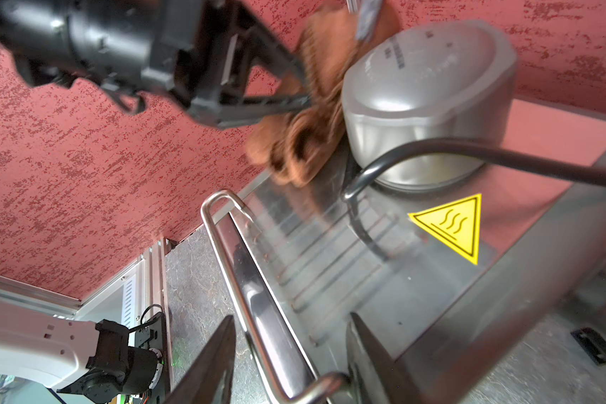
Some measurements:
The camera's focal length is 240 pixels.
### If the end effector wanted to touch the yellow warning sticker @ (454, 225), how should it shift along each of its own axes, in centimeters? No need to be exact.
right 8 cm, up 3 cm, forward 3 cm

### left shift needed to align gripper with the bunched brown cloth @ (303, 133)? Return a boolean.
false

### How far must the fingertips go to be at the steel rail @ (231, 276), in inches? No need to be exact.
2 in

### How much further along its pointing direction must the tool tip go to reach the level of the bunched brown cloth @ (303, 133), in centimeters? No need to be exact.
10 cm

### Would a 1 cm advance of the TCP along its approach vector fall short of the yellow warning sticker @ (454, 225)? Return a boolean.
true

